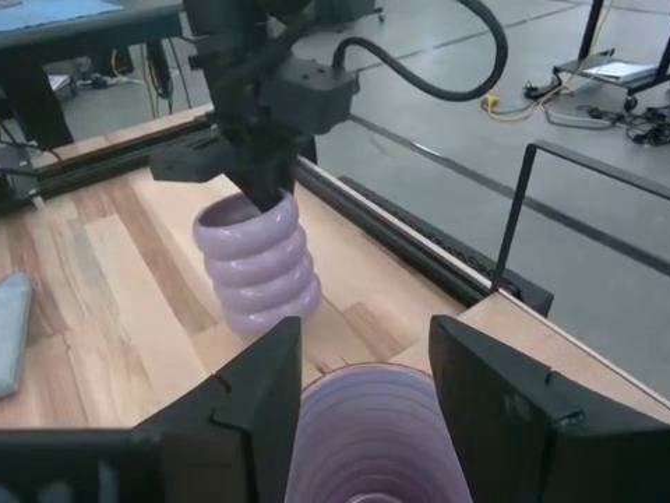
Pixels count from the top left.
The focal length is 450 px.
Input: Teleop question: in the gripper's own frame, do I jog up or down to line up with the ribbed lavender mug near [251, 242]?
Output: Down.
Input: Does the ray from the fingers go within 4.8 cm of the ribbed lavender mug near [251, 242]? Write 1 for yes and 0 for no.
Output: 0
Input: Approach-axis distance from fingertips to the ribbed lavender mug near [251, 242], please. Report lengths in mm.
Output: 211 mm.
